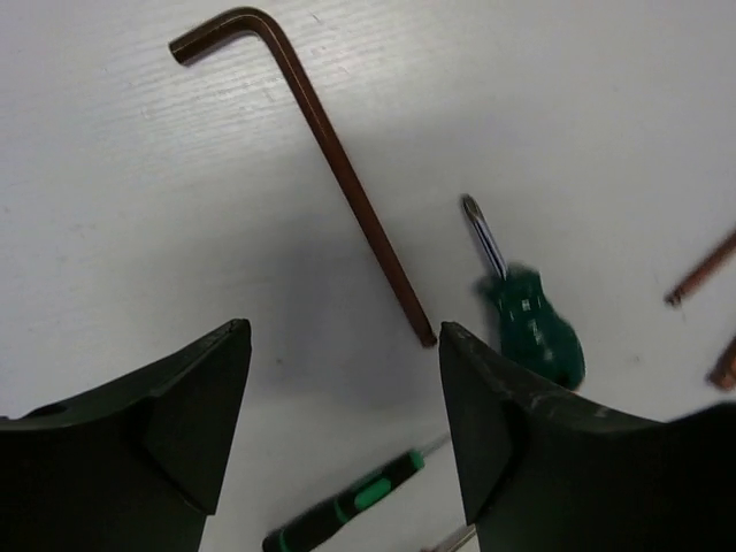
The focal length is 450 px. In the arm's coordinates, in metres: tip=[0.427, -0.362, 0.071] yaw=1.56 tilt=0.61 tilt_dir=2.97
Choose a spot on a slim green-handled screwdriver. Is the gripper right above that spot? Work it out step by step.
Slim green-handled screwdriver: pixel (311, 529)
Going straight down, the gripper lands at: (334, 284)
Error right in the picture ≈ -0.015 m
Error up in the picture ≈ -0.131 m
Picture right, in the arm's axes = (cos(yaw), sin(yaw)) = (cos(1.56), sin(1.56)) = (0.011, 1.000)
Picture up, in the arm's axes = (-sin(yaw), cos(yaw)) = (-1.000, 0.011)
Move = error right * picture right + error up * picture up = -0.015 * (0.011, 1.000) + (-0.131) * (-1.000, 0.011) = (0.131, -0.016) m
Goal = tip + move = (0.427, -0.362) + (0.131, -0.016) = (0.558, -0.378) m
Length of the move = sqrt(0.131^2 + (-0.016)^2) = 0.132 m
Lined up (within 0.02 m)? 0.132 >= 0.02, so no
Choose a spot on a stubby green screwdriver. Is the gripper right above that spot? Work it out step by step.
Stubby green screwdriver: pixel (541, 342)
Going straight down, the gripper lands at: (334, 284)
Error right in the picture ≈ 0.083 m
Error up in the picture ≈ -0.018 m
Picture right, in the arm's axes = (cos(yaw), sin(yaw)) = (cos(1.56), sin(1.56)) = (0.011, 1.000)
Picture up, in the arm's axes = (-sin(yaw), cos(yaw)) = (-1.000, 0.011)
Move = error right * picture right + error up * picture up = 0.083 * (0.011, 1.000) + (-0.018) * (-1.000, 0.011) = (0.019, 0.083) m
Goal = tip + move = (0.427, -0.362) + (0.019, 0.083) = (0.446, -0.279) m
Length of the move = sqrt(0.019^2 + 0.083^2) = 0.085 m
Lined up (within 0.02 m)? 0.085 >= 0.02, so no
